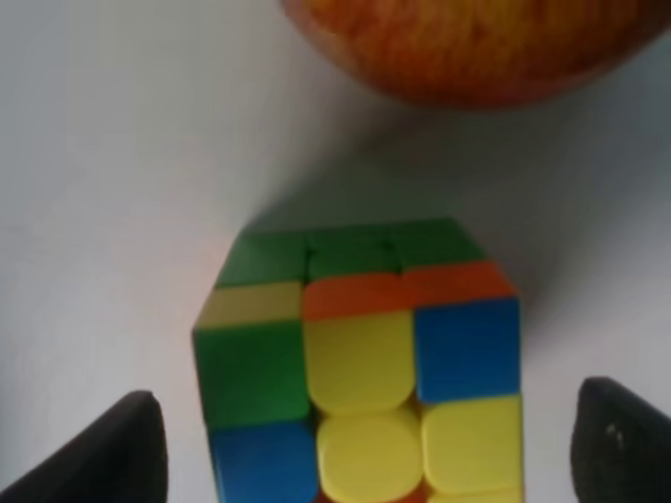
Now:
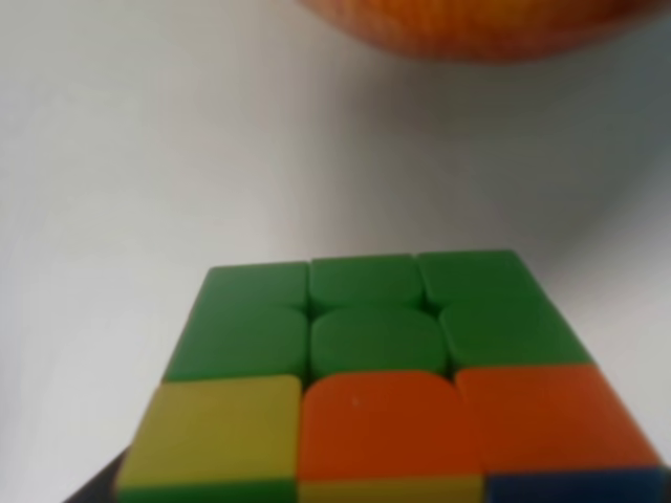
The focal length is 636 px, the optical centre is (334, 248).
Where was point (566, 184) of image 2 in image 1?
[557, 225]
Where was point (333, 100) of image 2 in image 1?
[348, 148]
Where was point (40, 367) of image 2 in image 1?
[74, 390]
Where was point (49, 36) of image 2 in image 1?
[101, 92]
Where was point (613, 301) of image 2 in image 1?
[604, 333]
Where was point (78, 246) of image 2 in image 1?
[115, 278]
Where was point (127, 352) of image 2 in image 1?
[155, 377]
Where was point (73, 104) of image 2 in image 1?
[119, 151]
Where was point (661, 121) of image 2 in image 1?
[641, 169]
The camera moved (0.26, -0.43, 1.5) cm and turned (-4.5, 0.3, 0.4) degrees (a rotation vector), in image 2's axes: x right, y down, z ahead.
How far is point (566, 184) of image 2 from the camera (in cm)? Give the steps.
Same point in image 1: (557, 225)
Lens distortion: small
With the camera's turn undone = (557, 225) rotated by (4.5, -0.3, -0.4) degrees = (554, 173)
Disparity in x = 554 − 566 = -12 px
Pixels from centre = 554 − 334 = 220 px
Depth = (focal length × move right − pixels from centre × move ahead) / disparity = (636 × 0.26 − 220 × 1.5) / (-12) = (165.36 − 330) / (-12) = -164.64 / (-12) = 13.7 cm
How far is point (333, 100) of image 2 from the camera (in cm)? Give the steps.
Same point in image 1: (348, 148)
Lens distortion: small
With the camera's turn undone = (348, 148) rotated by (4.5, -0.3, -0.4) degrees = (344, 96)
Disparity in x = 344 − 333 = 11 px
Pixels from centre = 344 − 334 = 10 px
Depth = (focal length × move right − pixels from centre × move ahead) / disparity = (636 × 0.26 − 10 × 1.5) / 11 = (165.36 − 15) / 11 = 150.36 / 11 = 13.7 cm
